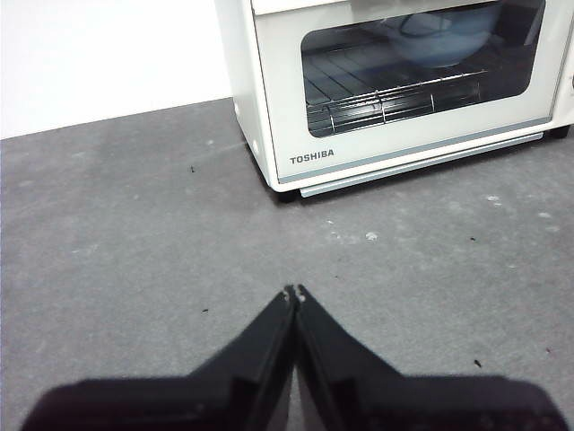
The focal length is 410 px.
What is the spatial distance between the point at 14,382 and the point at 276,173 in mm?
247

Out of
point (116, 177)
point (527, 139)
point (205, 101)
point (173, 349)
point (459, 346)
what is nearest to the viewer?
point (459, 346)

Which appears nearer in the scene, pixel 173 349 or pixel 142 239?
pixel 173 349

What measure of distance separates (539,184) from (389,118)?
157 millimetres

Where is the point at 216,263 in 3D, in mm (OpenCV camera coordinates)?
(-65, 40, 342)

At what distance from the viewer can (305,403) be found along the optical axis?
105 mm

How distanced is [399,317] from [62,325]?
24.3 cm

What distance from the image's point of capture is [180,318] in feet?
0.967

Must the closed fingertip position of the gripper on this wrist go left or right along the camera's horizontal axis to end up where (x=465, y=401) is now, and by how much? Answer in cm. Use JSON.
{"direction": "right", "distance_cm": 2.1}

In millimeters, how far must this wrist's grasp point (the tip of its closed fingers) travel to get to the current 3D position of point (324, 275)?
195

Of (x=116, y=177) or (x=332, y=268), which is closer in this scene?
(x=332, y=268)

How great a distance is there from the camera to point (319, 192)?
395 mm

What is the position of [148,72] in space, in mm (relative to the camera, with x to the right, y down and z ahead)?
(-240, -237, 676)

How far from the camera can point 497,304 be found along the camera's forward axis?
27.4 cm

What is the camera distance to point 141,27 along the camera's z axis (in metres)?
0.639

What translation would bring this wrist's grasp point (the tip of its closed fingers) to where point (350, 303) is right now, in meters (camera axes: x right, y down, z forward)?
(0.039, 0.032, 0.166)

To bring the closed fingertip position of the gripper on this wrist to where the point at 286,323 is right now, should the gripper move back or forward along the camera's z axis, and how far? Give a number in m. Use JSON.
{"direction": "back", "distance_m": 0.020}

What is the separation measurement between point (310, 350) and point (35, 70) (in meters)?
0.722

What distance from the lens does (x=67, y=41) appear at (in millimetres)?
623

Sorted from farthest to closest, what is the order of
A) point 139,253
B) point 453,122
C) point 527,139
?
1. point 527,139
2. point 453,122
3. point 139,253

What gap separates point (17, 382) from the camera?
26.2 centimetres

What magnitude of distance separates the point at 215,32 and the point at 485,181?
494 millimetres

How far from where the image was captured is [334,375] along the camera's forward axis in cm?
7.8

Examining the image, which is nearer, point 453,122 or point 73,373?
point 73,373

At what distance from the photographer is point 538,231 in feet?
1.091

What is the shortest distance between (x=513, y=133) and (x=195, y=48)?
502 millimetres

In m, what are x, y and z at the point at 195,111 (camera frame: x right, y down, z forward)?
(-0.165, -0.175, 0.684)
